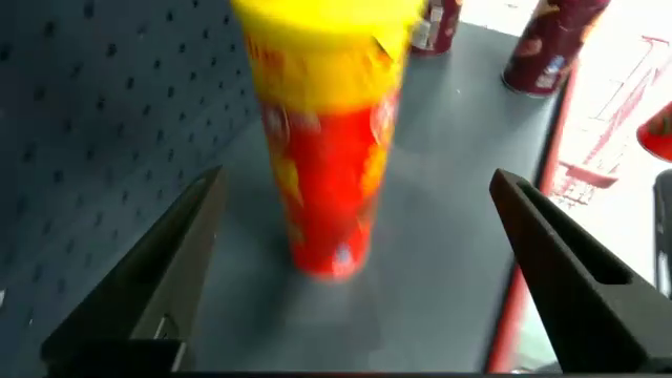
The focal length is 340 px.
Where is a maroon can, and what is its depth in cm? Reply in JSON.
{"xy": [563, 21], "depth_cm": 33.8}
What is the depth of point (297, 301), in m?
0.25
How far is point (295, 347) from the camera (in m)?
0.23
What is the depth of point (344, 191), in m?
0.19
